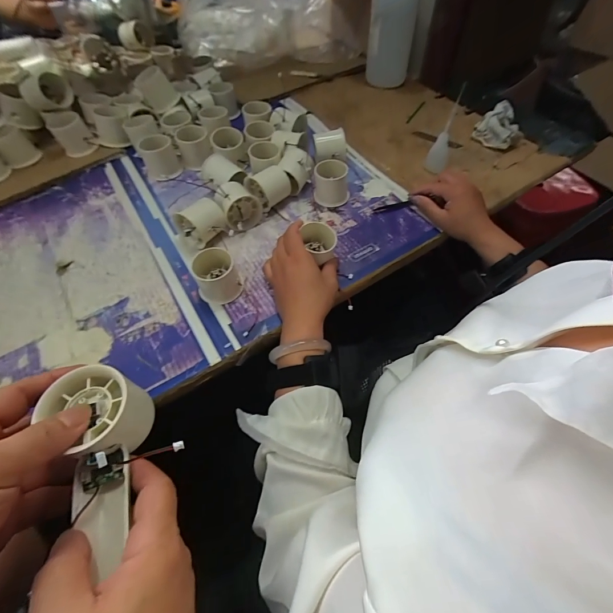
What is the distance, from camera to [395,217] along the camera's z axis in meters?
0.491

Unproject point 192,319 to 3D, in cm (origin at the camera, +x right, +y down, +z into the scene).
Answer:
(-14.1, 1.5, 40.5)

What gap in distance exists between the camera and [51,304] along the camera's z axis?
0.422m

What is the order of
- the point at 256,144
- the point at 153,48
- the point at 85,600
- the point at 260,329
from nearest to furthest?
1. the point at 85,600
2. the point at 260,329
3. the point at 256,144
4. the point at 153,48

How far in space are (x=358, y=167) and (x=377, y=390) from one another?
39.8 cm

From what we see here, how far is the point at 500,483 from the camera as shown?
14.6 centimetres

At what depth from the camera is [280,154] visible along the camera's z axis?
50.3 centimetres

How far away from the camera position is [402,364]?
1.244 feet

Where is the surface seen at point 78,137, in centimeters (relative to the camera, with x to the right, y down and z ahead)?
(-38.6, -28.9, 55.2)

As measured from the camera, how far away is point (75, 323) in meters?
0.407

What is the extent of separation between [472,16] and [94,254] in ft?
3.056

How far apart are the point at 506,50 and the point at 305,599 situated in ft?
3.985

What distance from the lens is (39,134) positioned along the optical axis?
1.969 feet

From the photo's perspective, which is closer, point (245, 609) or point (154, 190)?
point (154, 190)

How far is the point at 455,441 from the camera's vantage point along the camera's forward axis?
0.189 meters

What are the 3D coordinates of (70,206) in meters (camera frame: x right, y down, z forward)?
(-0.368, -0.157, 0.513)

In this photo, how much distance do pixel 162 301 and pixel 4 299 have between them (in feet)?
0.664

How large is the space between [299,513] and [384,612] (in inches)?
7.00

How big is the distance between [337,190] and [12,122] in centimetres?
56.3

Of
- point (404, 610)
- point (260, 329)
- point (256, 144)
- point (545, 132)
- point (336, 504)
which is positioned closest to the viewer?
point (404, 610)

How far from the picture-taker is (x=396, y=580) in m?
0.122

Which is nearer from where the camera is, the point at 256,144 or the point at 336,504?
the point at 336,504

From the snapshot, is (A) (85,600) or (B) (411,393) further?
(B) (411,393)
